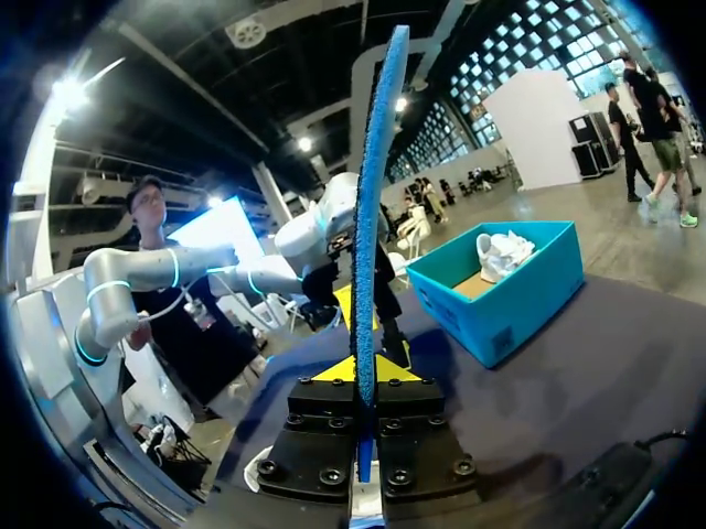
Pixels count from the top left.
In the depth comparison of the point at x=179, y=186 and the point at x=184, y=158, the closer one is the point at x=184, y=158.
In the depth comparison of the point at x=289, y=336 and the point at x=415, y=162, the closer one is the point at x=289, y=336.
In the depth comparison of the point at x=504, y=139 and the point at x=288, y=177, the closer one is the point at x=504, y=139.
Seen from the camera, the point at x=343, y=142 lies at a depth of 6.21 m.
